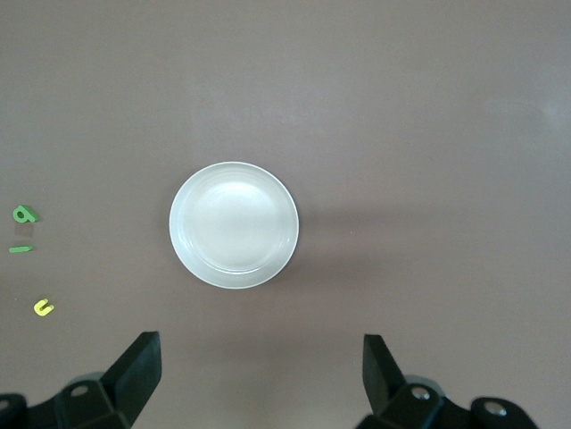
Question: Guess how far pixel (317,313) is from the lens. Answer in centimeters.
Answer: Maybe 57.1 centimeters.

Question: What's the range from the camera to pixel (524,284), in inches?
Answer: About 22.1 inches.

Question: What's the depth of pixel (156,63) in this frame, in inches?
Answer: 20.1 inches.

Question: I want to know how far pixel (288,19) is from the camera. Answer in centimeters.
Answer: About 50.1 centimeters from the camera.

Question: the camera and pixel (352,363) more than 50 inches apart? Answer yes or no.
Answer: No

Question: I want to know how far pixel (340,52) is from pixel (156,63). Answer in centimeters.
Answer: Best guess: 27.4 centimeters.

